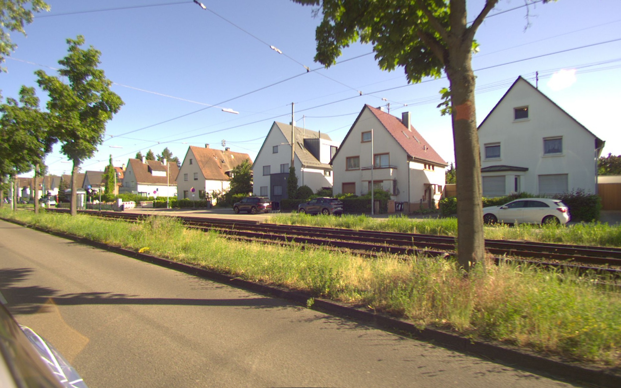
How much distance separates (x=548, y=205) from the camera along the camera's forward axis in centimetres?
1599

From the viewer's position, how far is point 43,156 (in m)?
23.5

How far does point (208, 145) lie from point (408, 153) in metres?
42.6

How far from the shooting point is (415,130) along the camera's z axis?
135 ft

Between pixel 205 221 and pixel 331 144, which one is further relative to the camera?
pixel 331 144

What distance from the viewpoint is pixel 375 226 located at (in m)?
14.4

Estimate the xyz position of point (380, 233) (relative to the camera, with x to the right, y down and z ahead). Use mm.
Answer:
(2952, 1567, 12737)

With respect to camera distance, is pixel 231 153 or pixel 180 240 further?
pixel 231 153

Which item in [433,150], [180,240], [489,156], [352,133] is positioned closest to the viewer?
[180,240]

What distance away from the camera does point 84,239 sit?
11145 mm

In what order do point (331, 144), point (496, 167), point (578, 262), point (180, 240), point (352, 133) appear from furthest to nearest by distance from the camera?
1. point (331, 144)
2. point (352, 133)
3. point (496, 167)
4. point (180, 240)
5. point (578, 262)

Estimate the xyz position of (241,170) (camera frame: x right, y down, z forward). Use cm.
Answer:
(-1006, -336, 5048)

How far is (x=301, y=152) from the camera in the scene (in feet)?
137

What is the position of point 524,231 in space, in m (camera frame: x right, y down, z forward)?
(7.53, 1.29, 11.10)

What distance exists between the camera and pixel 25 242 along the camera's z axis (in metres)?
11.2

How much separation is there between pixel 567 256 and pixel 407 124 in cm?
3350

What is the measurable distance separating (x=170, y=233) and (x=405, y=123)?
3436cm

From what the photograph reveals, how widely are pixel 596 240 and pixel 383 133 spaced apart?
2473cm

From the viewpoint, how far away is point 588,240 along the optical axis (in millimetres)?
9351

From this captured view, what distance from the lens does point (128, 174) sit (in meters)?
77.0

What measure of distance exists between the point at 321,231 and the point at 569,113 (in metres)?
21.7

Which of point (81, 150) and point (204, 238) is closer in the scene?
point (204, 238)

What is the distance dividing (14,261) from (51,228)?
879 centimetres
